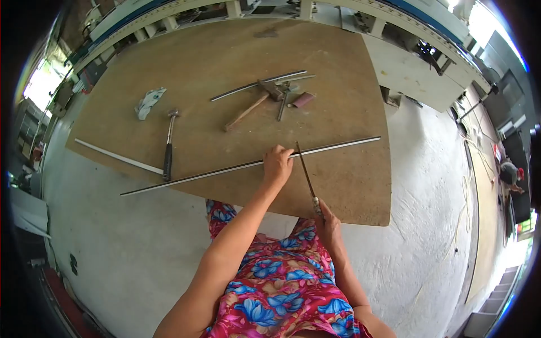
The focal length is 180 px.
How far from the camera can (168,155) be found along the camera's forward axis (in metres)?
0.517

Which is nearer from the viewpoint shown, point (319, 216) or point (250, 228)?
point (250, 228)

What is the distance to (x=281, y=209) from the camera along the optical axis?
495mm

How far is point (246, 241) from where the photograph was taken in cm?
35.7

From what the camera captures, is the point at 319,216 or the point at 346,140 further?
the point at 346,140

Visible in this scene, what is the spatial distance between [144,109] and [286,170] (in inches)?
26.14

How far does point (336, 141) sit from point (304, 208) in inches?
9.66

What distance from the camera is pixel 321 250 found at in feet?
1.574

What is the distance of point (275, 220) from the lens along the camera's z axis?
0.988 meters

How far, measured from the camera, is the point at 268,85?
584 millimetres

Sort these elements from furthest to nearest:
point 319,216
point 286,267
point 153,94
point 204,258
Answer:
point 153,94
point 319,216
point 286,267
point 204,258

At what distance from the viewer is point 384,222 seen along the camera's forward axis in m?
0.467

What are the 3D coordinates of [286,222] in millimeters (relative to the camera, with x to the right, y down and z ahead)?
(59, 304, 974)

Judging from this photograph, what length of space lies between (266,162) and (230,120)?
0.703 ft

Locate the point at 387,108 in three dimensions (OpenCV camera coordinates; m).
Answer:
(0.953, -0.532, 1.209)

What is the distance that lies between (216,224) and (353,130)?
56.2cm

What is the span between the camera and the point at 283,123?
22.32 inches

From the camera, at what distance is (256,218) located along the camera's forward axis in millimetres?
383

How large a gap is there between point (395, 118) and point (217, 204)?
1.477m

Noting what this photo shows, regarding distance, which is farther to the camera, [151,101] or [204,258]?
[151,101]

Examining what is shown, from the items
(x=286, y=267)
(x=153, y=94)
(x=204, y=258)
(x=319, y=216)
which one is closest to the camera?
(x=204, y=258)

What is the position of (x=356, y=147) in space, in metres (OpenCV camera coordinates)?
(0.275, -0.076, 0.546)

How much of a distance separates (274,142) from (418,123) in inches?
59.19
